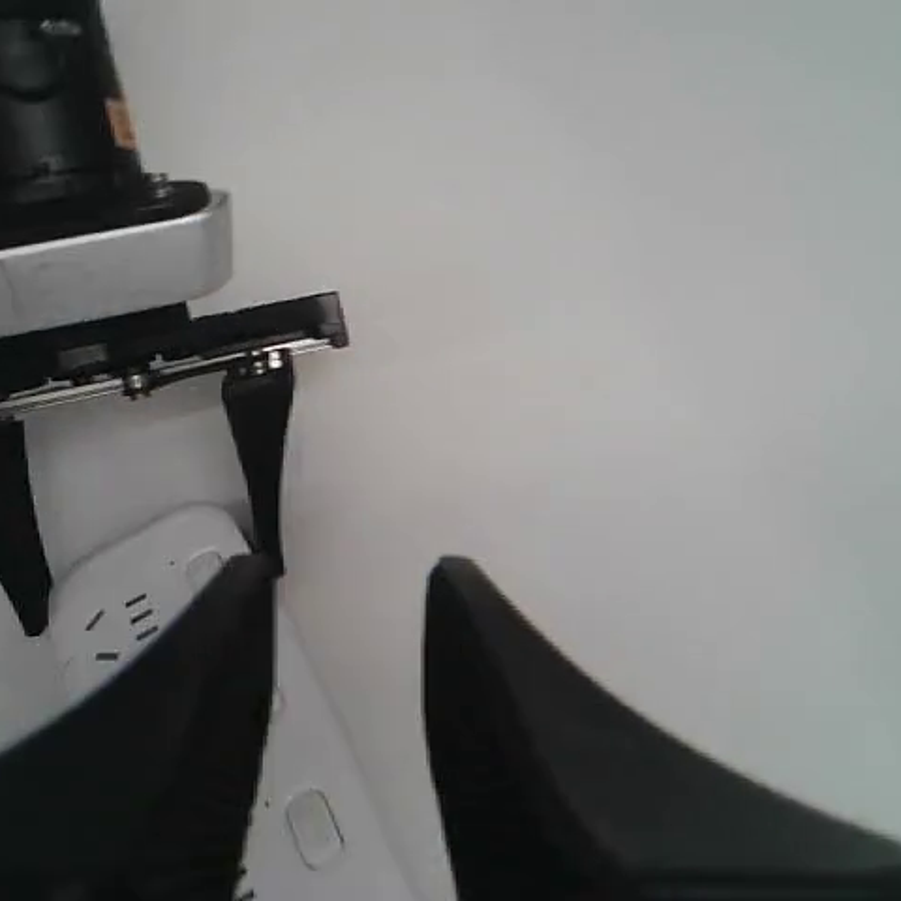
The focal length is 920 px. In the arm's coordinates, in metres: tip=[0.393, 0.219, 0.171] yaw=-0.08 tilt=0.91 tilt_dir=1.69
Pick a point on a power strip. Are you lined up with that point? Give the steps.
Power strip: at (316, 843)
Going straight down, the gripper lands at: (477, 829)
Gap right in the picture ≈ -0.043 m
Gap up in the picture ≈ -0.005 m
Picture right, in the arm's axes = (cos(yaw), sin(yaw)) = (cos(-0.08), sin(-0.08)) = (0.997, -0.080)
Picture up, in the arm's axes = (-sin(yaw), cos(yaw)) = (0.080, 0.997)
Move = gap right · picture right + gap up · picture up = -0.043 · (0.997, -0.080) + (-0.005) · (0.080, 0.997) = (-0.043, -0.002) m
Goal = tip + move = (0.393, 0.219) + (-0.043, -0.002) = (0.350, 0.217) m
Length of the move = √((-0.043)² + (-0.002)²) = 0.043 m
Lined up (within 0.02 m)? 0.043 ≥ 0.02, so no
